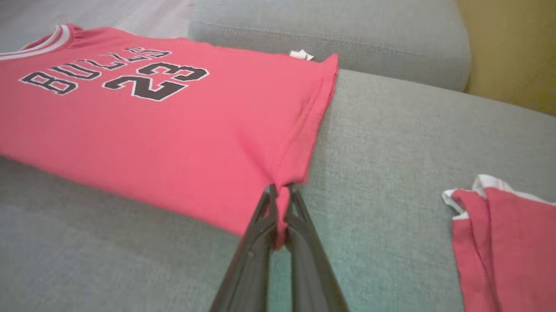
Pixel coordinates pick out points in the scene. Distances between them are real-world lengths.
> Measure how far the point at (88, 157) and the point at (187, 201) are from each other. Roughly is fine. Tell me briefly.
approx 4 inches
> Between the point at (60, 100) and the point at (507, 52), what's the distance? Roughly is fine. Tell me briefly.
roughly 24 inches
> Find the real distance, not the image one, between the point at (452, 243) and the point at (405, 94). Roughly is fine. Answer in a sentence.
It's about 7 inches.
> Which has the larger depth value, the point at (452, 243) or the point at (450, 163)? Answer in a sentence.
The point at (450, 163) is farther.
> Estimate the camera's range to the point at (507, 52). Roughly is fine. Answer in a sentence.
The camera is 13 inches from the point at (507, 52).
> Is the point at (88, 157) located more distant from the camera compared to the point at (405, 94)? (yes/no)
No
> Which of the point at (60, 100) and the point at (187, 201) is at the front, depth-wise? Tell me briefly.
The point at (187, 201).
